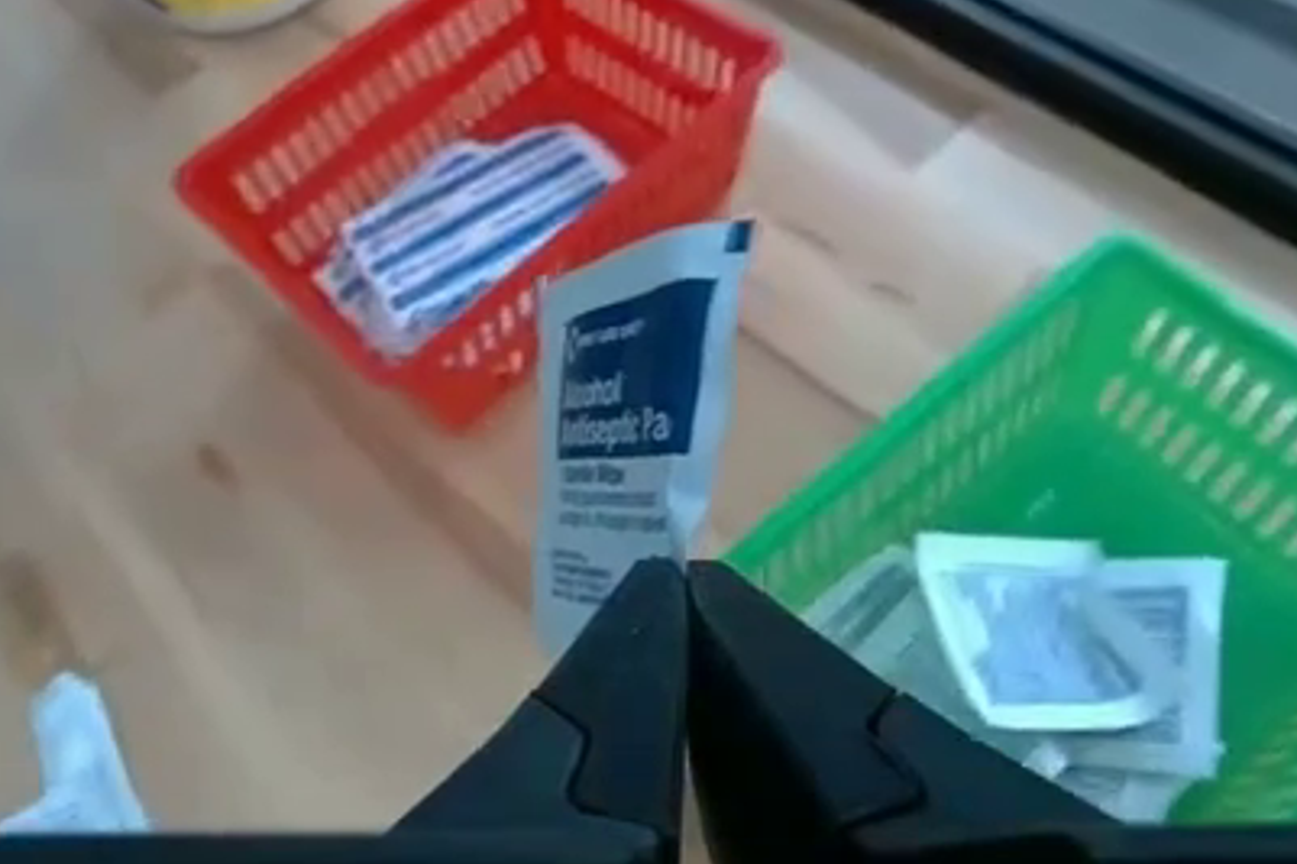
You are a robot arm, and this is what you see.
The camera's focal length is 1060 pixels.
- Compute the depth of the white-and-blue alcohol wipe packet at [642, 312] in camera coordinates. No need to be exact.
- About 12 centimetres.
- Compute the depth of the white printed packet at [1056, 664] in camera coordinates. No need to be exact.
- About 22 centimetres.
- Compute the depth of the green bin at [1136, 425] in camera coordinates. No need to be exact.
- About 28 centimetres.
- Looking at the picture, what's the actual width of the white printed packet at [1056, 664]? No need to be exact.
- About 4 centimetres.
